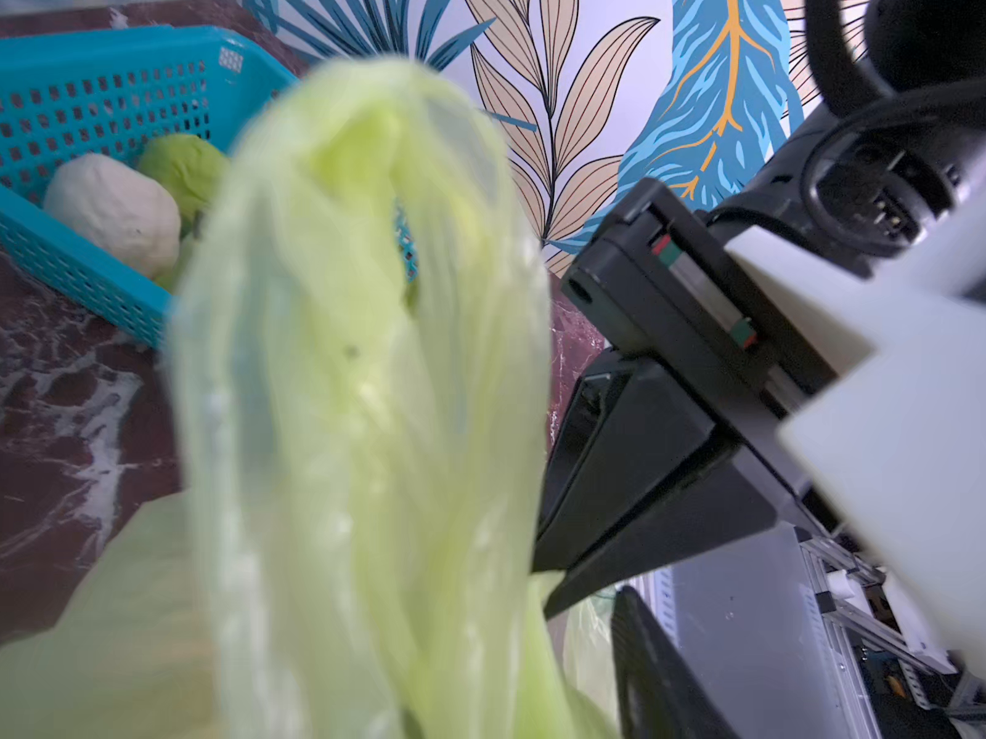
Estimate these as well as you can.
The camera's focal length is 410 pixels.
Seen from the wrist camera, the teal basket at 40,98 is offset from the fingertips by 29.9cm left.
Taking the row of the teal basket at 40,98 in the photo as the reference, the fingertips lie below it.
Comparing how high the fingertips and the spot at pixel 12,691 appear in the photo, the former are higher.
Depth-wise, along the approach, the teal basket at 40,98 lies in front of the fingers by 23.6cm.
